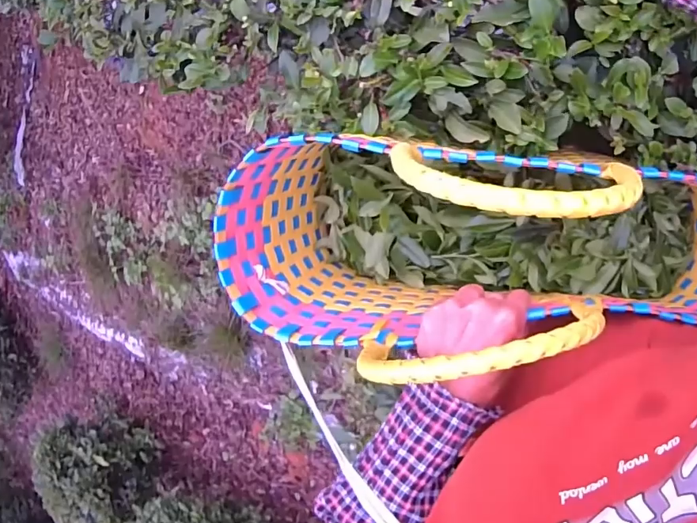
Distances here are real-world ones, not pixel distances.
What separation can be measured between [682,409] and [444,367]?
0.123 meters

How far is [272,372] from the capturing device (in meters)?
1.765

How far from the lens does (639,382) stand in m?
0.222

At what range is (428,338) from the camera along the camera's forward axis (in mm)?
354

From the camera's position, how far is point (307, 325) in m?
0.444

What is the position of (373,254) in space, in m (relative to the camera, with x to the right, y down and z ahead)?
(0.027, -0.007, 0.525)

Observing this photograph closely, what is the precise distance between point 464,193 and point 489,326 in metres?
0.128

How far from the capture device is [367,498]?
1.105ft

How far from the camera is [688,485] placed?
5.80 inches

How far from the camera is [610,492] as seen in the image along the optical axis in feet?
0.597

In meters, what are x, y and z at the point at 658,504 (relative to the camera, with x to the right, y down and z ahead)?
(0.120, 0.109, 0.158)

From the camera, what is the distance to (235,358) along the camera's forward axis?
1.672m

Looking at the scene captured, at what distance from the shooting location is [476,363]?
0.769 feet

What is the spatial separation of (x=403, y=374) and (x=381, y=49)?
31.2cm

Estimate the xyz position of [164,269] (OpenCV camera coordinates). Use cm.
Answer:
(-76.0, 4.2, 187.4)
